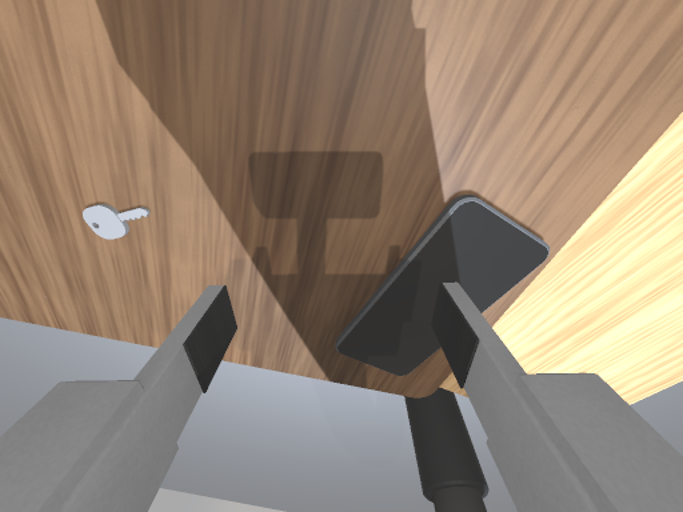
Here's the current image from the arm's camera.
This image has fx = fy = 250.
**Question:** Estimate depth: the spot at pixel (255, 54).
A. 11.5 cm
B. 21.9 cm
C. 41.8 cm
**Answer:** A.

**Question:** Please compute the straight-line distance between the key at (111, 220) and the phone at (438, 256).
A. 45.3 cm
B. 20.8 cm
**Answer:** B.

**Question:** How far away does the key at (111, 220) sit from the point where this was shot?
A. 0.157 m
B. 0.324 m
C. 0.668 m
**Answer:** A.

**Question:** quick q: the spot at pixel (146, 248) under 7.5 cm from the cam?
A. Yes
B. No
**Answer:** B.

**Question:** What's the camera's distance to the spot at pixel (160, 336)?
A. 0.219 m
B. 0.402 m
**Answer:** A.

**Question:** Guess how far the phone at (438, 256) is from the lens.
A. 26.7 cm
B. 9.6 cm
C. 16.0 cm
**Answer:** C.

